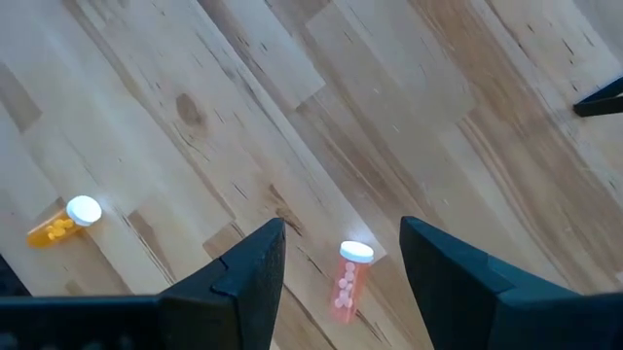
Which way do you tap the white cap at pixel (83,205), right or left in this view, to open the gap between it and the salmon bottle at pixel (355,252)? left
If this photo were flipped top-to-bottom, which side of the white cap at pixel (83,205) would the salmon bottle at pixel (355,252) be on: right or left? right
